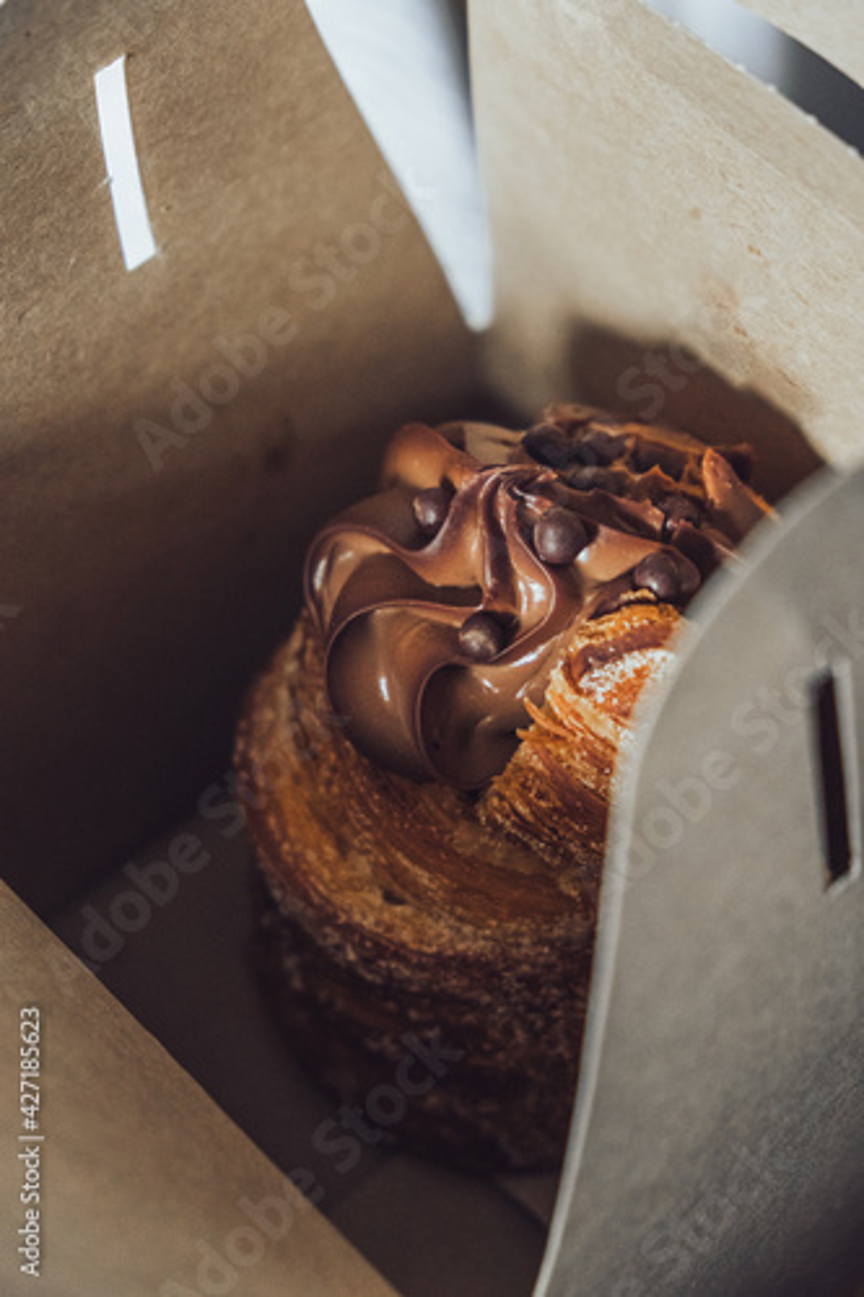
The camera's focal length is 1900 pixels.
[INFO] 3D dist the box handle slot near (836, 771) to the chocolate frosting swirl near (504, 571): 81 mm
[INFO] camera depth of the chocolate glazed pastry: 263 mm
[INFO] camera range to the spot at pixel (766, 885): 187 mm
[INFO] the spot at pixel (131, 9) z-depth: 235 mm
